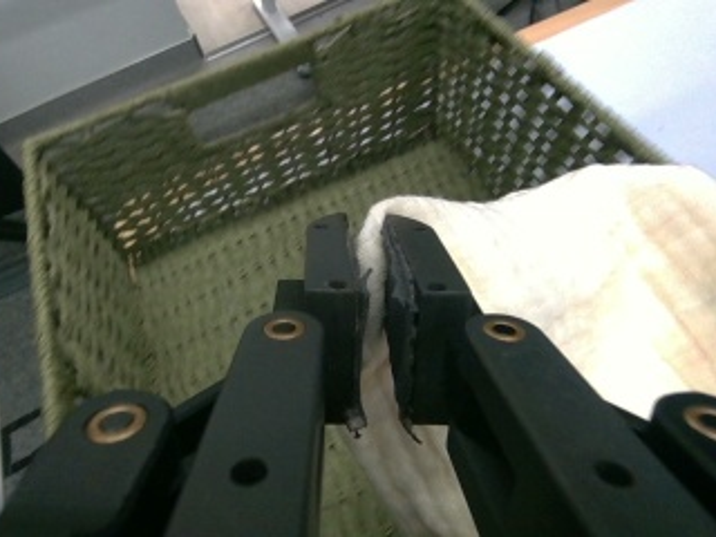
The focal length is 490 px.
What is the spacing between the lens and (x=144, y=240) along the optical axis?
340mm

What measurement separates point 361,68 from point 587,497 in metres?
0.30

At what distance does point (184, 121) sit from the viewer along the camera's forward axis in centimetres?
28.2

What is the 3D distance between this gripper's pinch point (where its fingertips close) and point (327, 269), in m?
0.02

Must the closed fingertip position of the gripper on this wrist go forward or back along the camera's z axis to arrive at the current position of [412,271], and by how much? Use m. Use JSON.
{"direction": "back", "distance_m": 0.022}

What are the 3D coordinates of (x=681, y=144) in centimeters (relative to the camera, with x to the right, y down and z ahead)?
(22.6, -8.7, 35.0)

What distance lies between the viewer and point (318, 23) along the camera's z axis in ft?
5.22

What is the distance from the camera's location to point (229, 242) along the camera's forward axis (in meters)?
0.34

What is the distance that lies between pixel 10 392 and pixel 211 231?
35.12 inches

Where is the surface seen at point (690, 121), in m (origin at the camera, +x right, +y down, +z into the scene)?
(0.239, -0.106, 0.361)

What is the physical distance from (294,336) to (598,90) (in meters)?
0.40

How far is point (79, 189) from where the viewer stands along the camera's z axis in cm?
28.2

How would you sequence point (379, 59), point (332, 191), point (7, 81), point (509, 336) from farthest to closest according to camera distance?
point (7, 81) → point (332, 191) → point (379, 59) → point (509, 336)

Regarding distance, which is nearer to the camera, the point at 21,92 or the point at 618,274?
the point at 618,274

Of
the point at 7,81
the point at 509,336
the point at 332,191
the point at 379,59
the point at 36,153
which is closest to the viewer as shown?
the point at 509,336

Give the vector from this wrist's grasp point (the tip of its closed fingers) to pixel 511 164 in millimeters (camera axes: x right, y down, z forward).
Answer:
(88, -65, 187)

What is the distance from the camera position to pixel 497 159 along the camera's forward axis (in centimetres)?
31.0

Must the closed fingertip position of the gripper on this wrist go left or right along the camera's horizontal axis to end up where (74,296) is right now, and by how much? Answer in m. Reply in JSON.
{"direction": "left", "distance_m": 0.142}

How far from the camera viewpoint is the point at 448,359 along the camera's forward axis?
0.278 feet

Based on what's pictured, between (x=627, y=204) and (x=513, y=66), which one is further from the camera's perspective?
(x=513, y=66)

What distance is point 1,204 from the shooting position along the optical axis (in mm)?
1016

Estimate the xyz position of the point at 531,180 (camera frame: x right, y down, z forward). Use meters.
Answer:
(0.100, -0.051, 0.286)

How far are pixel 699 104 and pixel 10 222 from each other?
1.21m

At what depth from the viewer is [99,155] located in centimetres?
27.4

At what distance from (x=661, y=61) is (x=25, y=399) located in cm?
114.1

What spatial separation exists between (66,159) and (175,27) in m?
1.40

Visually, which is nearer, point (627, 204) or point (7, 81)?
point (627, 204)
